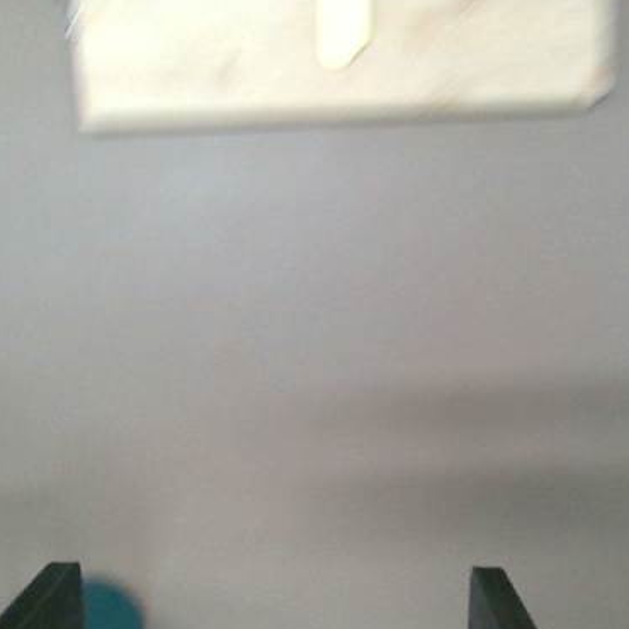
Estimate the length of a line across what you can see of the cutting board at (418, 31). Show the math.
Actual size: about 35.1 cm
Edge pixels: (70, 31), (612, 31)
Apparent size = 612 - 70 = 542 px
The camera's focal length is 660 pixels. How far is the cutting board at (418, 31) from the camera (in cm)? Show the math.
Depth = focal length * actual size / apparent size = 660 * 35.1 / 542 = 42.7 cm
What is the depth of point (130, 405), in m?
0.47
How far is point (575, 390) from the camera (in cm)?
44.5
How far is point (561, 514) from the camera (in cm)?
45.8
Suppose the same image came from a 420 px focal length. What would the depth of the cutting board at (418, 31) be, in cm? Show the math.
Depth = focal length * actual size / apparent size = 420 * 35.1 / 542 = 27.2 cm
